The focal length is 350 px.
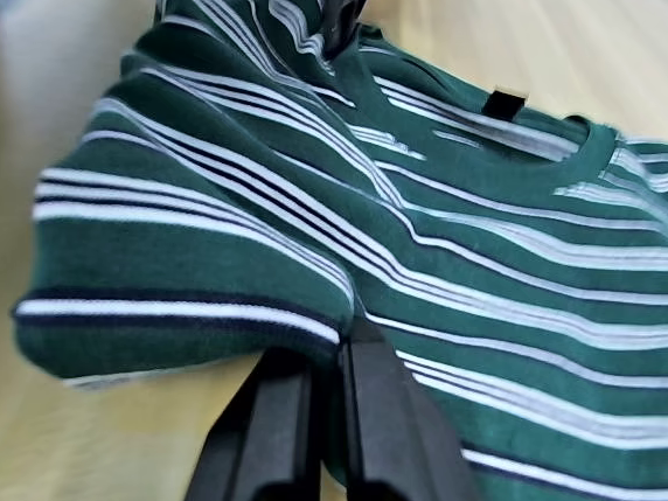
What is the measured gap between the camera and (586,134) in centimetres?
21.7

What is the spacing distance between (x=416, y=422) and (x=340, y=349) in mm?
21

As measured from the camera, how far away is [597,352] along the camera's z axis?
0.444ft

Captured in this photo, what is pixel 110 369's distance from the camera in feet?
0.227

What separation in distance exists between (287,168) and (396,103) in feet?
0.340

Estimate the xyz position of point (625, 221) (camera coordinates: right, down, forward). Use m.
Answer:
(0.148, -0.015, 0.179)

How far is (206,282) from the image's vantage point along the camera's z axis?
0.234 ft

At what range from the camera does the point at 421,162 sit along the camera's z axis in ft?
0.602

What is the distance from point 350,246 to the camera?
0.423ft

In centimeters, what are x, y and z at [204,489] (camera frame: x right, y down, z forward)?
(-2.0, 3.7, 5.3)

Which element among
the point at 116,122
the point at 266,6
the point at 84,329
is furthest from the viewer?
the point at 266,6

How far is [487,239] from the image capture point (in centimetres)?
15.7

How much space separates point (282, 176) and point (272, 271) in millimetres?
58

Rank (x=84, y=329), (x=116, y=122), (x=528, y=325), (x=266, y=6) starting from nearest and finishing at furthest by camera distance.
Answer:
(x=84, y=329)
(x=116, y=122)
(x=528, y=325)
(x=266, y=6)

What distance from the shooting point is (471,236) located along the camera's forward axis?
15.4 cm

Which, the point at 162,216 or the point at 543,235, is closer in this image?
the point at 162,216

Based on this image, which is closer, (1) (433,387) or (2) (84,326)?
(2) (84,326)

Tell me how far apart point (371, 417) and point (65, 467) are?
0.332 feet

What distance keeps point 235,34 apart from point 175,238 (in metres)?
0.114

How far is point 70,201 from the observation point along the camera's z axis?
3.17 inches

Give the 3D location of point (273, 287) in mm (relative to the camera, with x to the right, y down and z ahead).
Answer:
(-12, 8, 73)

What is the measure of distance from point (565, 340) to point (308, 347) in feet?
0.386

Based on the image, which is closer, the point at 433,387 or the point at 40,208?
the point at 40,208
